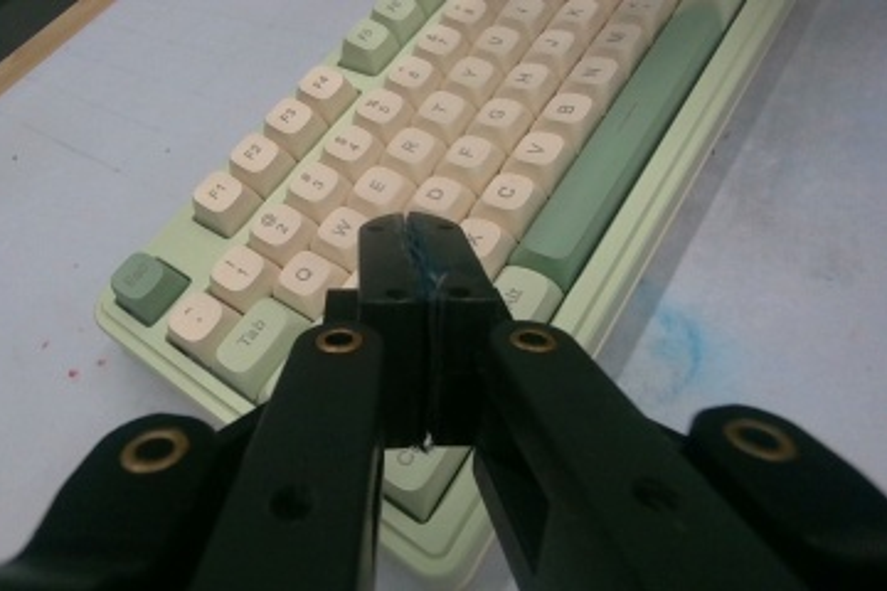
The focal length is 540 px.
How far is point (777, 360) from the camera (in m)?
0.142
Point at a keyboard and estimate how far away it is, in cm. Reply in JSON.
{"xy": [521, 116], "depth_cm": 17.3}
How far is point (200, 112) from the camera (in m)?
0.274
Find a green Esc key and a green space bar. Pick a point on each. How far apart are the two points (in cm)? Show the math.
Green Esc key: pixel (149, 284), depth ~ 16.4 cm
Green space bar: pixel (560, 240), depth ~ 14.6 cm
Difference across the image ~ 12.1 cm
Depth difference = 16.4 - 14.6 = 1.8 cm
Straight-line distance = sqrt(difference across the image**2 + depth difference**2) = sqrt(12.1**2 + 1.8**2) = 12.2 cm
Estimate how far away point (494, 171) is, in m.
0.168
